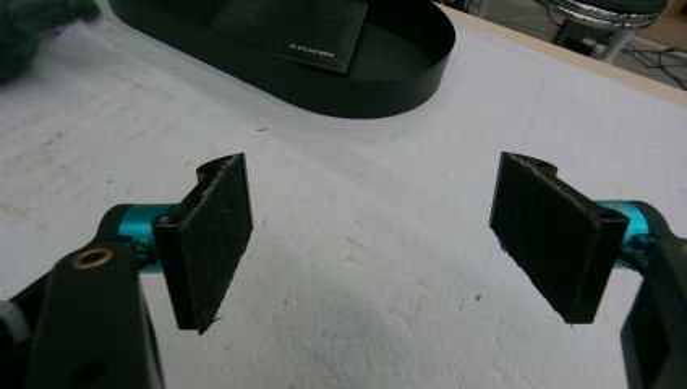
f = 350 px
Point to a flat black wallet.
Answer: (294,33)
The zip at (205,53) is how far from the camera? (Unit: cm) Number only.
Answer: no zip in this image
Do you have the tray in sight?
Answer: yes
